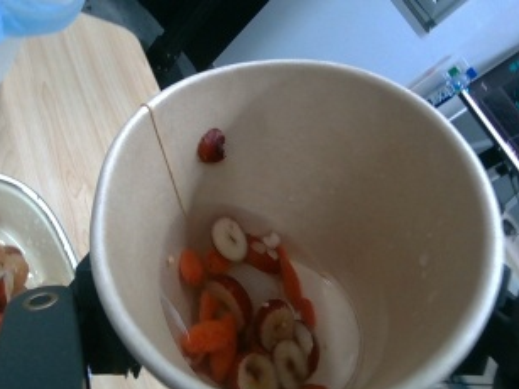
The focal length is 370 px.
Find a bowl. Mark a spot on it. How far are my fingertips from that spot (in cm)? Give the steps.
Where the fingertips would meet: pixel (271, 224), depth ≈ 11.2 cm
Bowl: pixel (349, 173), depth ≈ 11.6 cm
Forward = object depth - fingertip depth = 11.6 - 11.2 = 0.4 cm
Right of the fingertips ≈ 2.5 cm
Down from the fingertips ≈ -1.6 cm
Distance = sqrt(forward^2 + right^2 + down^2) = sqrt(0.4^2 + 2.5^2 + (-1.6)^2) = 3.0 cm
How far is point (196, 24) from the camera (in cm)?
153.1
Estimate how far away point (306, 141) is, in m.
0.12
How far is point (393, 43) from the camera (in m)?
1.33
